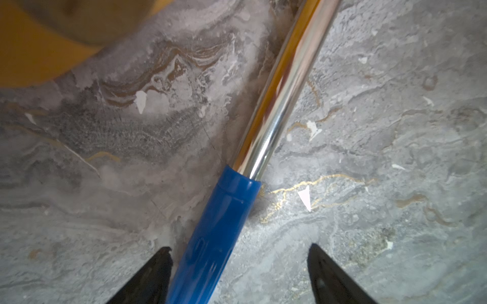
Operator: How far left/right must the TCP travel to sit in line with the blue grip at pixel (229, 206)? Answer in a sentence.
Robot: The horizontal offset in the image from the tool tip to the blue grip is 0.6 centimetres to the left.
Operator: how far do the fingers have to go forward to get to the blue grip
Answer in a sentence.
Robot: The fingertips would draw level with the blue grip after a forward move of 1.3 centimetres.
Operator: State the up/down offset of the blue grip from the gripper's pointing line in the end effector's frame. Answer in a sentence.
Robot: To bring the jaws onto the blue grip vertically in the wrist view, the gripper should travel 1.9 centimetres up.
